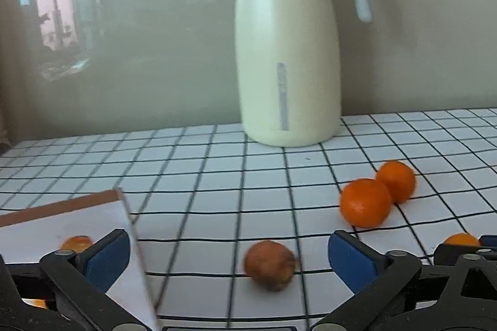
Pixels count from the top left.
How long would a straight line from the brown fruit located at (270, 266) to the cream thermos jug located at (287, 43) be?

around 25.3 centimeters

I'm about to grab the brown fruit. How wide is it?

around 3.4 centimeters

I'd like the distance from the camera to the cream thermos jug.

around 36.0 centimeters

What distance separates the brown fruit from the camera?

around 19.7 centimeters

